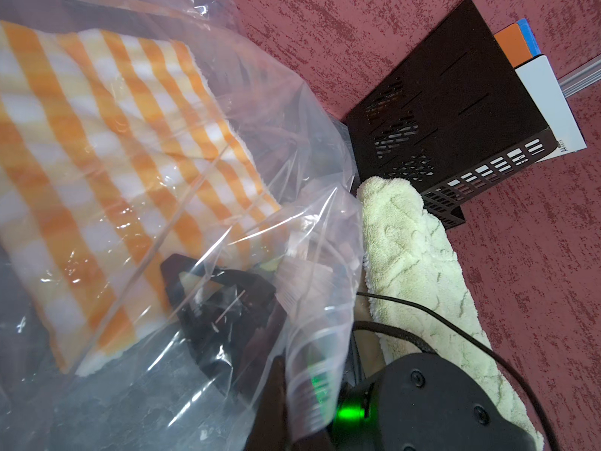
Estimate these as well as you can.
**Question:** The surface at (534, 54) closer than the surface at (344, 81)?
**Answer:** Yep

**Question:** How far off is the surface at (346, 91) from whoever took this picture?
**Answer:** 56.1 cm

**Question:** For this photo, is the surface at (406, 50) or the surface at (27, 224) closer to the camera?
**Answer:** The surface at (27, 224)

**Question:** For this image, determine the depth of the surface at (526, 246).
**Answer:** 64.2 cm

**Question:** Please report the distance between the lens and the surface at (34, 80).
**Answer:** 17.4 cm

**Question:** Let me check the distance from the surface at (34, 80) to the surface at (346, 91).
**Answer:** 51.8 cm

